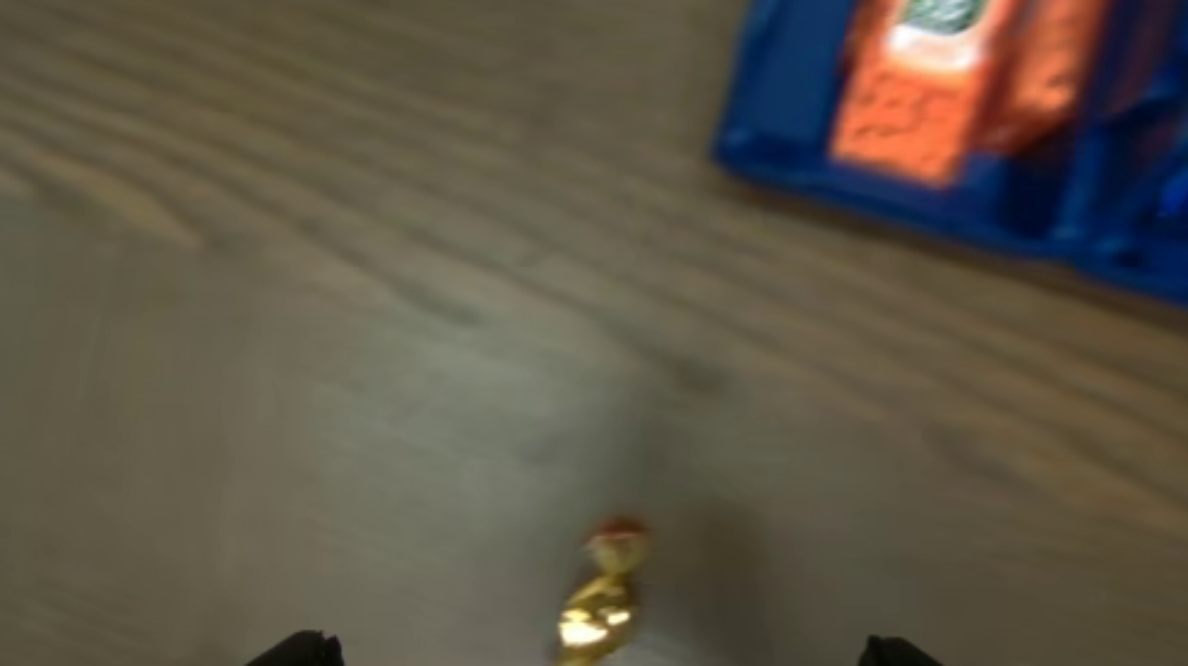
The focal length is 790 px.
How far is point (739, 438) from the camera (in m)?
0.25
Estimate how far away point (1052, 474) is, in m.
0.24
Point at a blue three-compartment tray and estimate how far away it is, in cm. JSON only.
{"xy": [1059, 203], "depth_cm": 20.4}
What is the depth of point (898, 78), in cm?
22.0
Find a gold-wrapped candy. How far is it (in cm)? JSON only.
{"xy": [600, 611], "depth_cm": 23.4}
